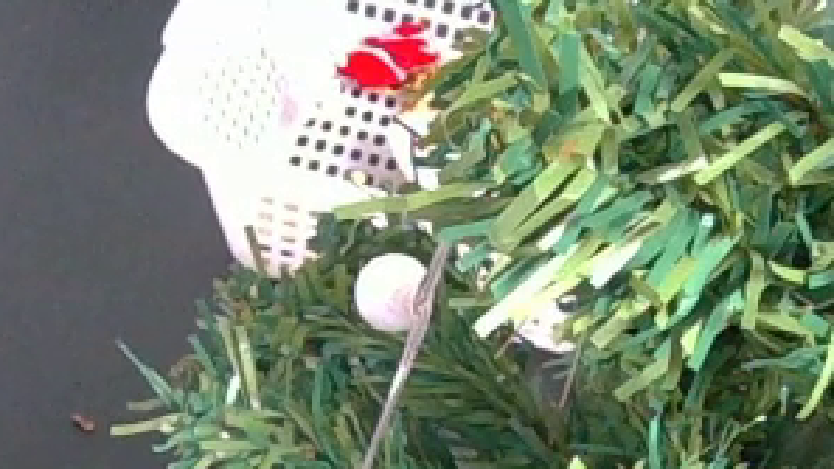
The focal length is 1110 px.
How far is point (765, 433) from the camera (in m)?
0.18
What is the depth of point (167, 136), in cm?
42.0
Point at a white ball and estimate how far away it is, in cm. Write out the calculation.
Location: (388, 285)
Edge pixels: (378, 330), (396, 254)
Size in pixels = sqrt((396 - 378)^2 + (330 - 254)^2) = 78 px
Physical size: about 1.6 cm
Distance = focal length * physical size / size in pixels = 1110 * 1.6 / 78 = 22.8 cm
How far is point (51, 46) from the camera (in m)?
0.58
